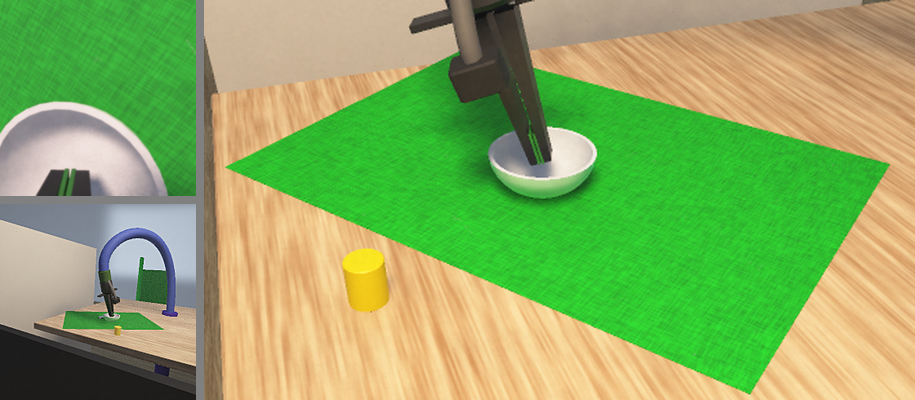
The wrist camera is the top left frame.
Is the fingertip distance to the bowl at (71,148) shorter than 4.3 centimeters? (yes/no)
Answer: yes
